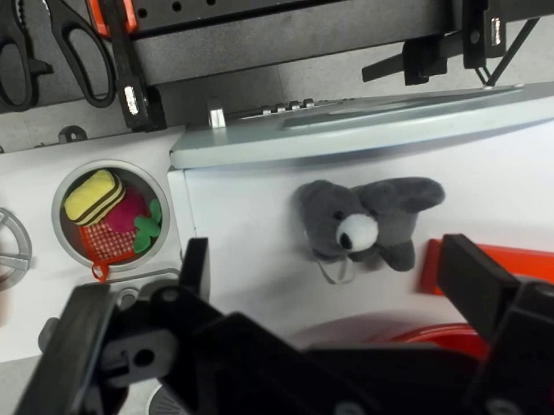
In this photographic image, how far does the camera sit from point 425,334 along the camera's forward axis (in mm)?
198

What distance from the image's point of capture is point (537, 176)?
24.6 cm

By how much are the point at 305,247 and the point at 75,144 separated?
448mm

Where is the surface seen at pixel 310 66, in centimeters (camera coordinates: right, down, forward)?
(7.9, -33.6, 101.6)

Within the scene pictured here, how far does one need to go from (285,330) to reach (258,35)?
21.9 cm

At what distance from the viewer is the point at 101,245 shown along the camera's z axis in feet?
1.95

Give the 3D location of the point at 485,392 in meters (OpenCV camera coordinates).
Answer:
(0.035, 0.032, 0.075)

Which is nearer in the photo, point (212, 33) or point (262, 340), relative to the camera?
point (262, 340)

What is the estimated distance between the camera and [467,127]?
0.18m

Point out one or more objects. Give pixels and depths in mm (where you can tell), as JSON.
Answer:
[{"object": "bowl", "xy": [461, 339]}, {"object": "sink", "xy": [62, 214], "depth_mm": 568}]

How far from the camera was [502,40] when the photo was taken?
12.14 inches

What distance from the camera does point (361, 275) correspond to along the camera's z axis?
0.804ft

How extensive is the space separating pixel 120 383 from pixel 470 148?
208 mm

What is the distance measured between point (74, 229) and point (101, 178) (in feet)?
0.27

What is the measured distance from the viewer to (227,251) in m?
0.23

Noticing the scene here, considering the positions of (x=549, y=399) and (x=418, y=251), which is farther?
(x=418, y=251)

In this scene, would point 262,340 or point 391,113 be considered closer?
point 262,340

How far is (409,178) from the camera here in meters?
0.21
